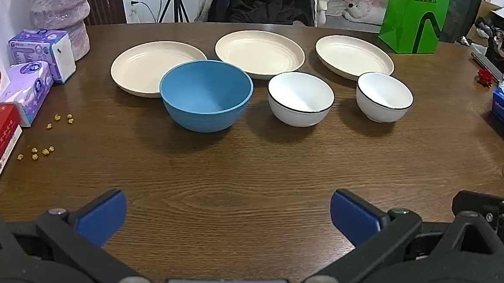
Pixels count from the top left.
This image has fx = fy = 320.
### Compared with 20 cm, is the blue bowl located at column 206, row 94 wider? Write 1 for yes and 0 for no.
0

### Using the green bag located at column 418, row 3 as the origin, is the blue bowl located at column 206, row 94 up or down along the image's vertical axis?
down

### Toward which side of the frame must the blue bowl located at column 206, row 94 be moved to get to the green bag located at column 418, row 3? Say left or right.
right

